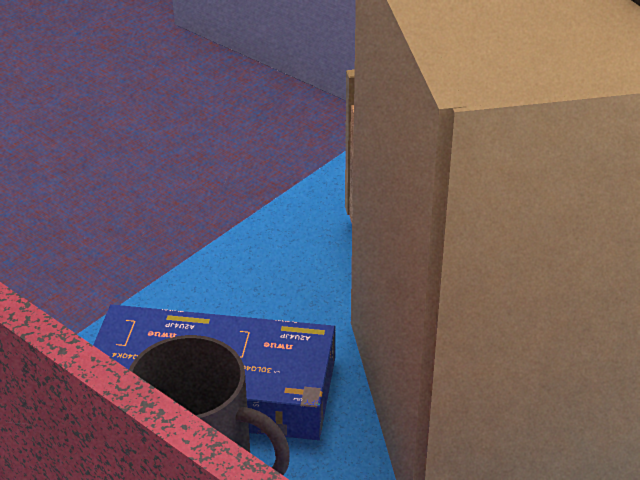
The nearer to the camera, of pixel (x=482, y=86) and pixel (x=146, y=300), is pixel (x=482, y=86).
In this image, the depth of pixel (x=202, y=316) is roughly 916mm.
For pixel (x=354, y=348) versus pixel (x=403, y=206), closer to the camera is pixel (x=403, y=206).
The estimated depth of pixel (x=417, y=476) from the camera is 768mm.
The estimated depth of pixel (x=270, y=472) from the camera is 515mm.
